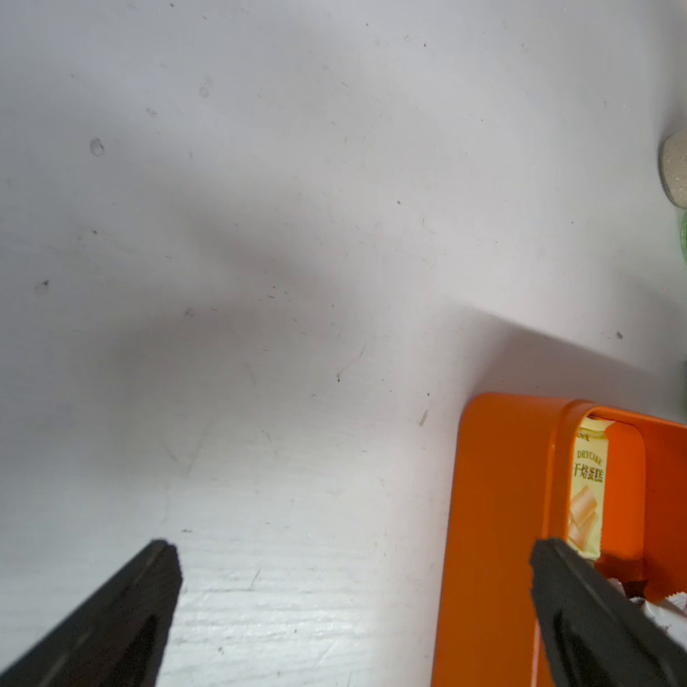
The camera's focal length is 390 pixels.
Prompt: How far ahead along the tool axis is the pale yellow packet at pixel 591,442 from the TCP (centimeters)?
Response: Around 11.4cm forward.

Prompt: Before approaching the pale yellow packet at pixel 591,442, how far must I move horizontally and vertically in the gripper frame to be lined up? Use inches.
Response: Go 5.4in to the right and 2.6in down.

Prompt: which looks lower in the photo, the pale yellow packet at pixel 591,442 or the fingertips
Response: The fingertips are lower in the photo.

